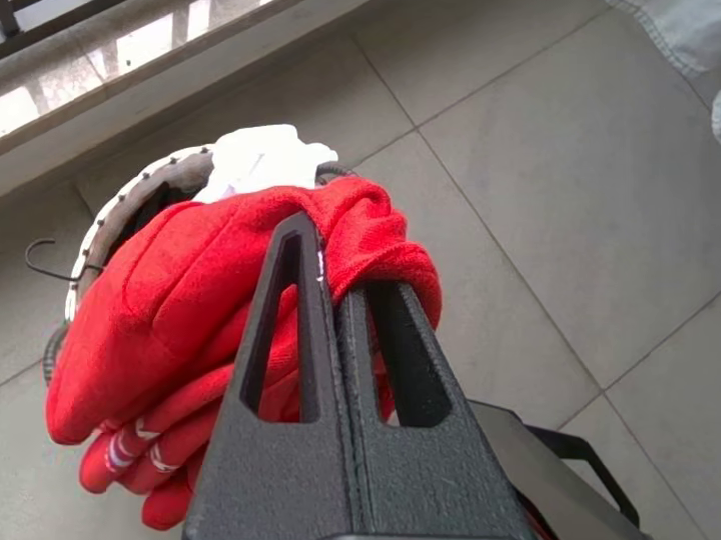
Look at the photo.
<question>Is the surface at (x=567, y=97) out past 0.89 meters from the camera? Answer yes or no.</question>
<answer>Yes</answer>
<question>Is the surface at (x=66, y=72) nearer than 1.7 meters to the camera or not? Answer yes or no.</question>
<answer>Yes</answer>
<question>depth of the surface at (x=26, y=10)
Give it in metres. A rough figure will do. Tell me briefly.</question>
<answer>0.8 meters.</answer>
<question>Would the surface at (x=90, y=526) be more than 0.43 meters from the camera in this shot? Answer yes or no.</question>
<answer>Yes</answer>
